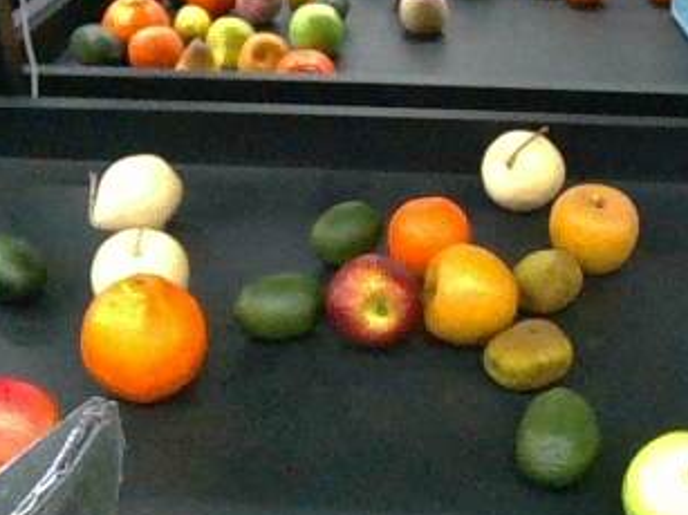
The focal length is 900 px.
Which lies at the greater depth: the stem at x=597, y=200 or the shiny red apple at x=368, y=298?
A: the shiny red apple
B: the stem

B: the stem

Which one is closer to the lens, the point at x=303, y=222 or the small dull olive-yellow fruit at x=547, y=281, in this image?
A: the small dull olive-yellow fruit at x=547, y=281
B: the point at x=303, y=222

A: the small dull olive-yellow fruit at x=547, y=281

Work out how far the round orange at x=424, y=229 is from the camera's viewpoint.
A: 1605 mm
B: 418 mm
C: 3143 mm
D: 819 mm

D: 819 mm

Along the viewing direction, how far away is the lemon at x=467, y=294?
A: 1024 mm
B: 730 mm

B: 730 mm

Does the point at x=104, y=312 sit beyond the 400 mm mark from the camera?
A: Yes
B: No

A: Yes

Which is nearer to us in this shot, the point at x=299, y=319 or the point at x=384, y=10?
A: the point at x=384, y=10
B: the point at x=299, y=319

B: the point at x=299, y=319

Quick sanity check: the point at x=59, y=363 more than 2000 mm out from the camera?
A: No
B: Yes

A: No

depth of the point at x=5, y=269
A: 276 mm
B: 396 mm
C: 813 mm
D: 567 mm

C: 813 mm

